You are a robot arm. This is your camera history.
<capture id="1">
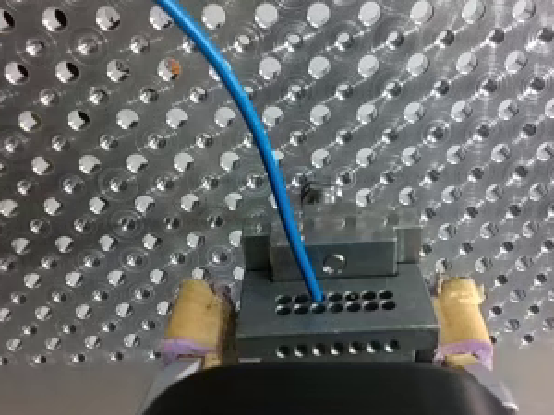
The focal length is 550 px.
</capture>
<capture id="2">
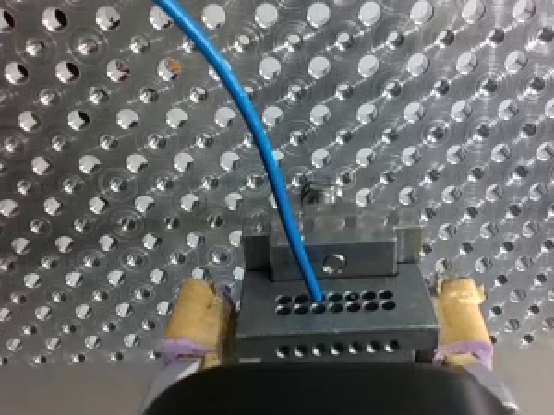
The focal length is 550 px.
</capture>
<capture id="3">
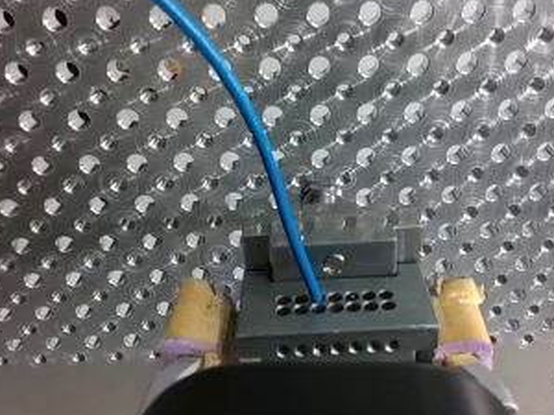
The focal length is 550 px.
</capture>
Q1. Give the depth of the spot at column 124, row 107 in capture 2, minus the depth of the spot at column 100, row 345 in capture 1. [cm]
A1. -5.7 cm

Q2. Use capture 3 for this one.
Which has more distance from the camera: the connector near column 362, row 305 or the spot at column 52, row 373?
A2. the spot at column 52, row 373

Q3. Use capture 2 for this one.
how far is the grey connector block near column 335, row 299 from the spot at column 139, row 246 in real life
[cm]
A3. approx. 16.9 cm

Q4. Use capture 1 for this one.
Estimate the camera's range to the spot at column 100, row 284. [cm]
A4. approx. 28.6 cm

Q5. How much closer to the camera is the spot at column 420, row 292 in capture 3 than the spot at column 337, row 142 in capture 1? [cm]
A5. 13.0 cm

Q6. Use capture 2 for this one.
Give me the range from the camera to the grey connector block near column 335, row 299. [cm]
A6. approx. 12.6 cm

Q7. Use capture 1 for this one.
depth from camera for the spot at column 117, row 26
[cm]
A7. approx. 23.1 cm

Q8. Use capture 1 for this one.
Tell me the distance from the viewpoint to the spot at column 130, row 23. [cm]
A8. approx. 23.0 cm

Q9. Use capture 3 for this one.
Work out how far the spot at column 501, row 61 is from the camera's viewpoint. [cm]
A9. approx. 22.9 cm

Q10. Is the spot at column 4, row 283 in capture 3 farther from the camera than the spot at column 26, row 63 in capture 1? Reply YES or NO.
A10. YES

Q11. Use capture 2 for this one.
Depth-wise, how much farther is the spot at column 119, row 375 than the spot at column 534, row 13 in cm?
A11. approx. 9.2 cm

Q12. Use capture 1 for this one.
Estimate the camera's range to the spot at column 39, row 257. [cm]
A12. approx. 27.9 cm

